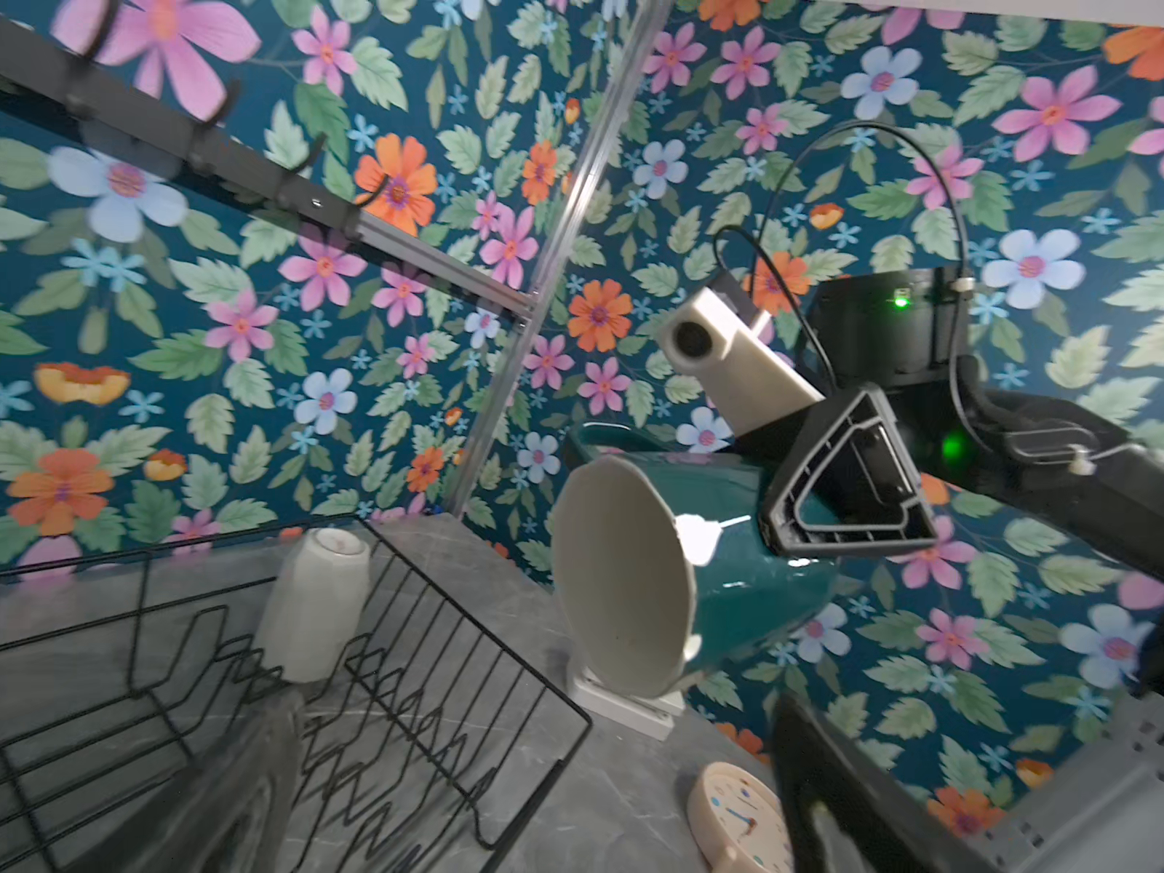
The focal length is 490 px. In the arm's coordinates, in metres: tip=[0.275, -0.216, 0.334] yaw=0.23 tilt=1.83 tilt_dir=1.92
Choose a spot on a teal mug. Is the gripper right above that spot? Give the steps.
Teal mug: at (675, 589)
Spot straight below the gripper: below the image
Error right in the image ~ 0.044 m
Error up in the image ~ 0.063 m
Image right, in the arm's axes = (cos(yaw), sin(yaw)) = (cos(0.23), sin(0.23)) = (0.974, 0.228)
Image up, in the arm's axes = (-sin(yaw), cos(yaw)) = (-0.228, 0.974)
Move = error right * image right + error up * image up = 0.044 * (0.974, 0.228) + 0.063 * (-0.228, 0.974) = (0.028, 0.071) m
Goal = tip + move = (0.275, -0.216) + (0.028, 0.071) = (0.303, -0.145) m
Distance to move = sqrt(0.028**2 + 0.071**2) = 0.076 m
Lined up (within 0.02 m)? 0.076 >= 0.02, so no
